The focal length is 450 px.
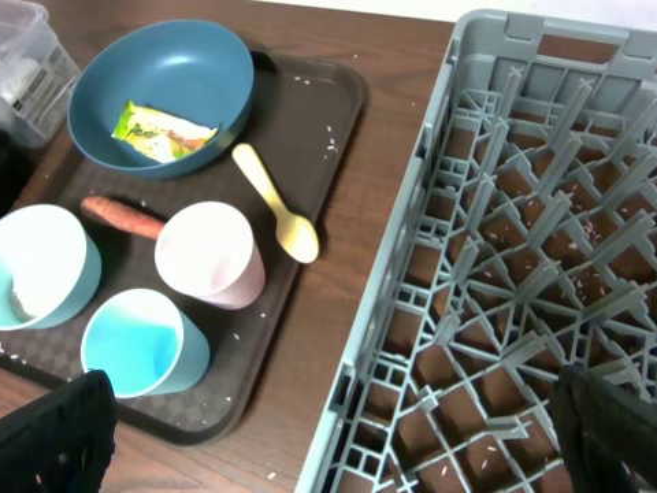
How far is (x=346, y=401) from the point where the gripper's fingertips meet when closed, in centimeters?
21.2

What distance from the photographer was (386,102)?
47.8 centimetres

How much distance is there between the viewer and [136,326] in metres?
0.361

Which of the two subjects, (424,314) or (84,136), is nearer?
(424,314)

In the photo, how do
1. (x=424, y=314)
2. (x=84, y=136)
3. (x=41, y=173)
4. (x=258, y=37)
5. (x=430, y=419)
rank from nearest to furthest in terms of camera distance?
(x=430, y=419) < (x=424, y=314) < (x=84, y=136) < (x=41, y=173) < (x=258, y=37)

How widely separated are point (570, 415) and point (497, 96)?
0.418 m

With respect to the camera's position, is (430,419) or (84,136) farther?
(84,136)

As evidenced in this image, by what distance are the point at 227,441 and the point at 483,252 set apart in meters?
0.267

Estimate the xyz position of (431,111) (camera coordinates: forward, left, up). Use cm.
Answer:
(34.5, -8.0, 10.5)

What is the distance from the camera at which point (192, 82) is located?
0.510 metres

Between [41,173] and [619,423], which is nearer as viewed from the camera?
[619,423]

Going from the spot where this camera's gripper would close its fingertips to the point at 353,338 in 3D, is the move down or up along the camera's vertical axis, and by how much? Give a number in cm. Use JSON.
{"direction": "down", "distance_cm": 2.4}

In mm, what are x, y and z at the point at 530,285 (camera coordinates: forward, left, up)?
(329, -149, -29)

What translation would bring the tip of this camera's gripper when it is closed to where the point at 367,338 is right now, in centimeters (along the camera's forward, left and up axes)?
(21.4, -2.8, -3.0)

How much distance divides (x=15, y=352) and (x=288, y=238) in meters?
0.279

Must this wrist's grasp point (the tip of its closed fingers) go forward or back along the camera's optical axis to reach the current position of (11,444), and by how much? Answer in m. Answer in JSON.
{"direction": "back", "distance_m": 0.027}

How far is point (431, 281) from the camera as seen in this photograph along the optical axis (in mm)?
386

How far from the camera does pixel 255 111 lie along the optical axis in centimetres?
49.2

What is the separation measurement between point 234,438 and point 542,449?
9.38 inches

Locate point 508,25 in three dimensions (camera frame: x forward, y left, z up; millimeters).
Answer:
(382, -156, 191)

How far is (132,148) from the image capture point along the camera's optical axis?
18.65 inches

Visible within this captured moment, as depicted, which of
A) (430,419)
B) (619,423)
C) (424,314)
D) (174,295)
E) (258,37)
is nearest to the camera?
(619,423)

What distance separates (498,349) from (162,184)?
0.363 meters

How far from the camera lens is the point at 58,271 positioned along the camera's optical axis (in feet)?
1.437

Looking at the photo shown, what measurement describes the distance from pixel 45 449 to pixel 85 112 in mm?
487

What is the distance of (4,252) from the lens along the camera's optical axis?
1.392 feet

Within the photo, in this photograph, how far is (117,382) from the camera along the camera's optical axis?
12.85 inches
